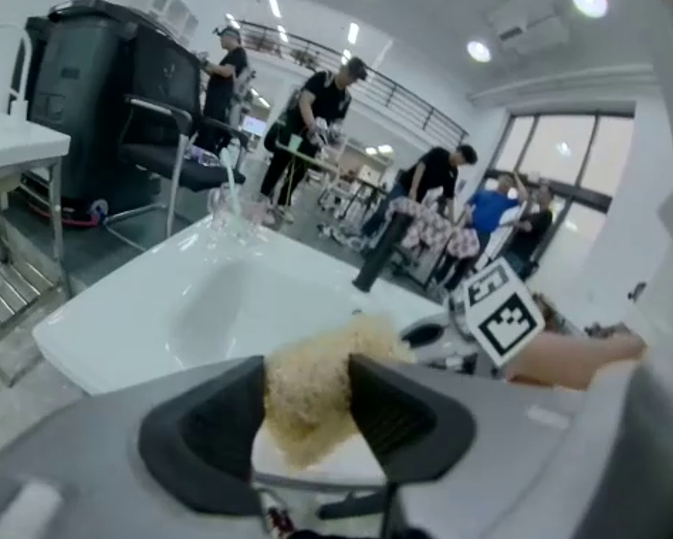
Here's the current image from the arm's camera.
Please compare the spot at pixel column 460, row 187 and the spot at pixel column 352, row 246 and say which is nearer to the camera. spot at pixel column 352, row 246
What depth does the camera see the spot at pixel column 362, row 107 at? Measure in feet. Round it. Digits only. 15
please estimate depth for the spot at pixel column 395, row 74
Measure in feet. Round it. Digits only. 14
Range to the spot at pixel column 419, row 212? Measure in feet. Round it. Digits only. 7
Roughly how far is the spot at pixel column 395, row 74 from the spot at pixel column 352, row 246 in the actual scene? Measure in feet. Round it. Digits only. 17
